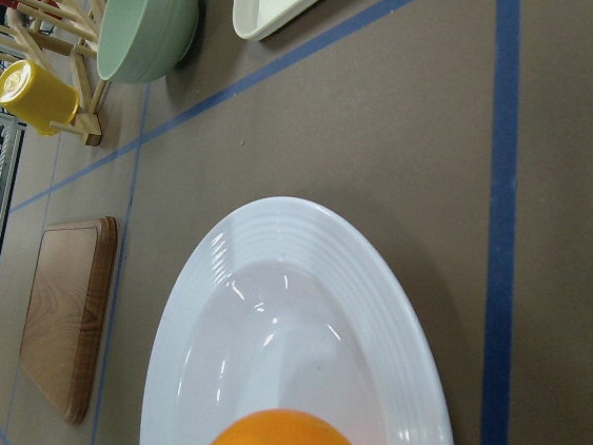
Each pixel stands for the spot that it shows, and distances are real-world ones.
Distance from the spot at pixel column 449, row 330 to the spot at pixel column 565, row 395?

It comes to 4.5 centimeters.

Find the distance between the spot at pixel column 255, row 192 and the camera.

Approximately 31.3 centimeters.

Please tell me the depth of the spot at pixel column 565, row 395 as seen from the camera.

14.9 centimeters.

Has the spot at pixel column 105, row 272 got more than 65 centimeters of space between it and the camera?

No.

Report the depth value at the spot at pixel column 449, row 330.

It's about 18.5 centimeters away.

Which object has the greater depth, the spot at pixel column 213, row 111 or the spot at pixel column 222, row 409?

It's the spot at pixel column 213, row 111.

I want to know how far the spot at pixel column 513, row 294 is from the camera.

16.8 centimeters from the camera.

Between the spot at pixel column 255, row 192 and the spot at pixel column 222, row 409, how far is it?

I get 13.2 centimeters.

